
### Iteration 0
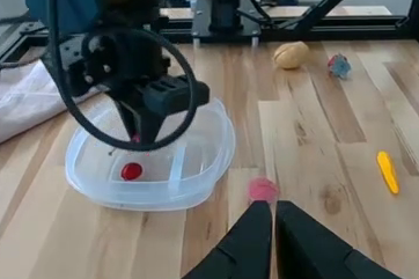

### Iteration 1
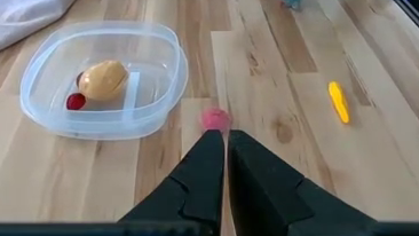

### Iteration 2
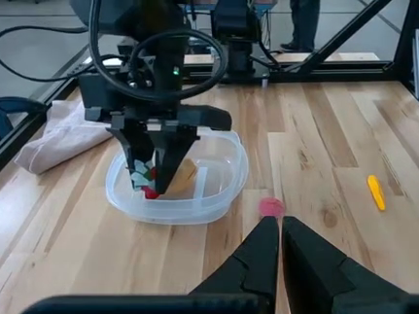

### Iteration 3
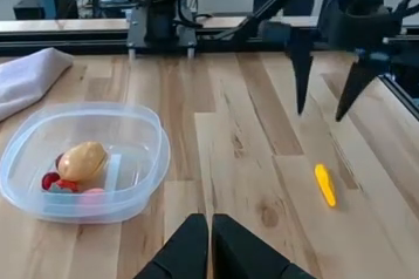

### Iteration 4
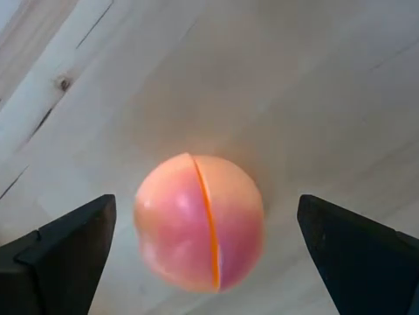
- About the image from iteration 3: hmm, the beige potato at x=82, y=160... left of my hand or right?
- It's left for the beige potato at x=82, y=160.
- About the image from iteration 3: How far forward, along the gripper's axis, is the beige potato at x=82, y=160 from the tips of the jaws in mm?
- 287 mm from the fingertips.
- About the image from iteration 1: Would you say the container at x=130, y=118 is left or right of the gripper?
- For the container at x=130, y=118, it's left.
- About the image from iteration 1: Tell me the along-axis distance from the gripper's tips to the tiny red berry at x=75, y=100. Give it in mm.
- The tiny red berry at x=75, y=100 is 291 mm ahead.
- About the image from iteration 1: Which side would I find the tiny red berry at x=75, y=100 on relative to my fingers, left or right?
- From what I can see, left.
